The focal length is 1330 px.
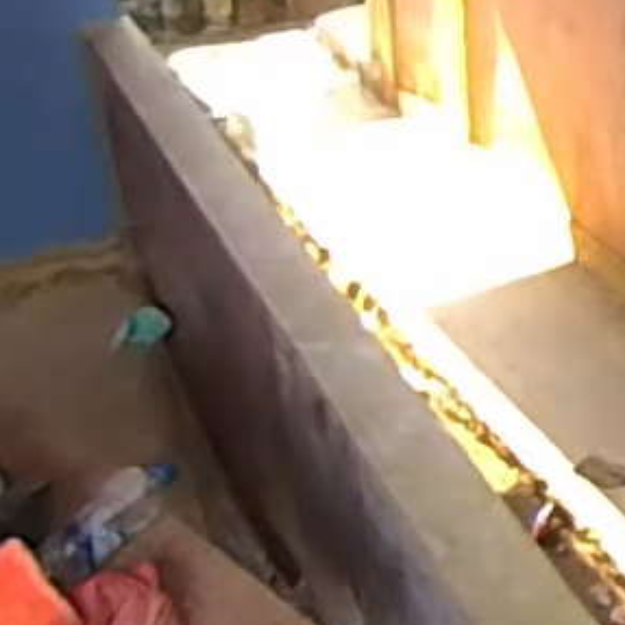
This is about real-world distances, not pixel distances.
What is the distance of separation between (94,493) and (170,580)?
12.7 cm

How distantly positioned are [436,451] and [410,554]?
0.135m

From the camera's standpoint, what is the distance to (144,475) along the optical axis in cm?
147.3

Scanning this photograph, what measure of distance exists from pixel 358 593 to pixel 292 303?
41.3 cm

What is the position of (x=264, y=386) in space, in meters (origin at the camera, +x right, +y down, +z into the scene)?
(-0.073, 0.117, 2.105)

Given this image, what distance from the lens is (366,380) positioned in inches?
66.45

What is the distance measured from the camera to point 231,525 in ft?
7.826

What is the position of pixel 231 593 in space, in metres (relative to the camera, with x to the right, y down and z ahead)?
(-0.083, 0.292, 1.382)

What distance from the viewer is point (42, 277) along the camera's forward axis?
2.791m

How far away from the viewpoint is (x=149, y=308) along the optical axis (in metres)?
2.784

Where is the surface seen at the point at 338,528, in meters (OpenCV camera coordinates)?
(0.036, 0.301, 1.847)

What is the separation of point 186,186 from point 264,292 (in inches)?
13.74

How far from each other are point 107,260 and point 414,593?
1.564m

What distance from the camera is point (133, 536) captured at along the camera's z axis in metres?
1.440

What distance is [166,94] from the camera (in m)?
2.513

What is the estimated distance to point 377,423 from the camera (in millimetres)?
1631

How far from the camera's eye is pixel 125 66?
259.0 cm

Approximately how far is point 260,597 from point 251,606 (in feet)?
0.046
